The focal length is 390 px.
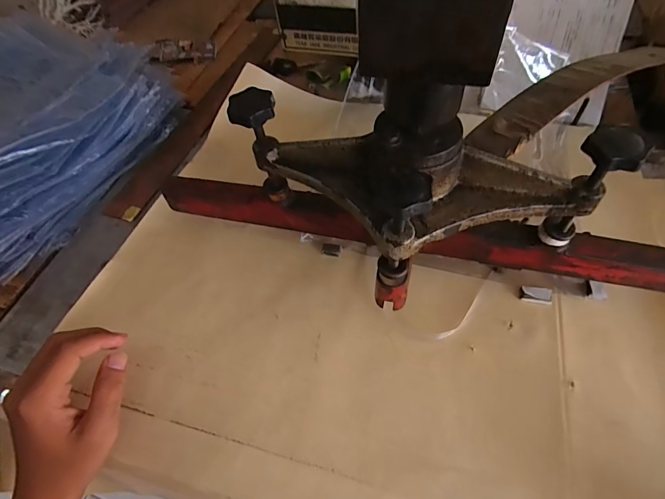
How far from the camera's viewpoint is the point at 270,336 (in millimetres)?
357

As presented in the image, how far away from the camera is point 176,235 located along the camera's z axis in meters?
0.441

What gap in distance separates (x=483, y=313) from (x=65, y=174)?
472 mm

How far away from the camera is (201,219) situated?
453mm

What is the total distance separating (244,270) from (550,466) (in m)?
0.309

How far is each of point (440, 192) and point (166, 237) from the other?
31.3 centimetres

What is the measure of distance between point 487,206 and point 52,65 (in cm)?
56.5

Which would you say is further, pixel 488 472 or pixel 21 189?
pixel 21 189

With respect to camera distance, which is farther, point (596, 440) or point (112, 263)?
point (112, 263)

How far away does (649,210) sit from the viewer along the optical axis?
1.361 feet

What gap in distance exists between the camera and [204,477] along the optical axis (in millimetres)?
296

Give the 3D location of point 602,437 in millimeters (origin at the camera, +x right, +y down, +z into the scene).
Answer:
(201, 140, 290)

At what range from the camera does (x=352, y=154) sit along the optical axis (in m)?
0.283

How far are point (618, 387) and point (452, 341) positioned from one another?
130 millimetres

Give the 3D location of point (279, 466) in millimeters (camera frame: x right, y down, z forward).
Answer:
(-40, 163, 294)

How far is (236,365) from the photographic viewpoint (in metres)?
0.342

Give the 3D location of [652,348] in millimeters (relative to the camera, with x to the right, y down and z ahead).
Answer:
(267, 82, 325)

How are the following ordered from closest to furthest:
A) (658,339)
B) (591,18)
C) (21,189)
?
(658,339)
(21,189)
(591,18)

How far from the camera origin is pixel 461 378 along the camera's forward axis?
321mm

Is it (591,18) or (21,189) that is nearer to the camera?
(21,189)

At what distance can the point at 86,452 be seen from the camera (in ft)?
0.902

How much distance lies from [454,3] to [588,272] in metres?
0.252

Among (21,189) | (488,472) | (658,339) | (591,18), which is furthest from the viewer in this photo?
(591,18)
